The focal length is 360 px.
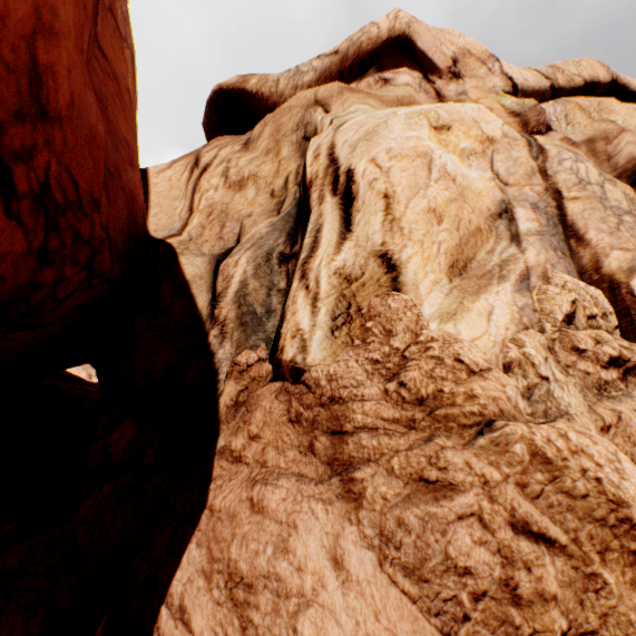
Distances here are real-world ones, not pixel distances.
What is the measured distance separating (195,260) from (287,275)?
6.35 feet

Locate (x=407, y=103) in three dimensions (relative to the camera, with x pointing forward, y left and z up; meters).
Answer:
(8.89, -2.22, 5.40)

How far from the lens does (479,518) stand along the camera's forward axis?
8.58ft

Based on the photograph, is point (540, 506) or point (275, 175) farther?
point (275, 175)

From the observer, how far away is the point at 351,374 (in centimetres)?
375

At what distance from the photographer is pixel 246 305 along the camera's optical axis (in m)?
5.55

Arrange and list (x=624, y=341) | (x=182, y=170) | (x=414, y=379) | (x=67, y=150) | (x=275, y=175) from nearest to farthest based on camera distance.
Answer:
(x=414, y=379) → (x=67, y=150) → (x=624, y=341) → (x=275, y=175) → (x=182, y=170)

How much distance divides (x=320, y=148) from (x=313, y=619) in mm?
5379

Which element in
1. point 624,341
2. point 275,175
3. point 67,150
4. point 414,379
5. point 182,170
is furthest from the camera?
point 182,170

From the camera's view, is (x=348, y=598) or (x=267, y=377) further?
(x=267, y=377)

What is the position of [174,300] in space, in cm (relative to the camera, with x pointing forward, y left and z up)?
(583, 238, 30)

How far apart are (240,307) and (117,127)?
10.5ft

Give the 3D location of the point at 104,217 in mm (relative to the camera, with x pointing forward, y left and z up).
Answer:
(4917, 3000, 1410)

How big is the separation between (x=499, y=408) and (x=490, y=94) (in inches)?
451

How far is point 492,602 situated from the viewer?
251 cm

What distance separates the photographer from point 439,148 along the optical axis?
5.17m

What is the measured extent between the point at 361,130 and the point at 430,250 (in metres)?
2.14

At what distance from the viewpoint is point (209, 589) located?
288 cm

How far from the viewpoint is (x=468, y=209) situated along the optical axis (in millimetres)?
4828

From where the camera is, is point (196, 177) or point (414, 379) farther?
point (196, 177)

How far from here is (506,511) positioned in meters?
2.61

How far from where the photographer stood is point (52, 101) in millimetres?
3444

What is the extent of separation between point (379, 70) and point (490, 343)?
9.63m
